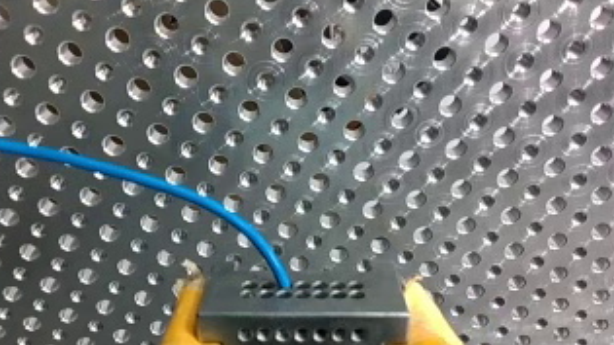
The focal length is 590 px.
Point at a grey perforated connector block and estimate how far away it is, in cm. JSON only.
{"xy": [326, 320], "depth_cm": 11.1}
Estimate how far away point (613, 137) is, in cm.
25.0
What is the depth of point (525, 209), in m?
0.268
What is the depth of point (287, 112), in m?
0.242
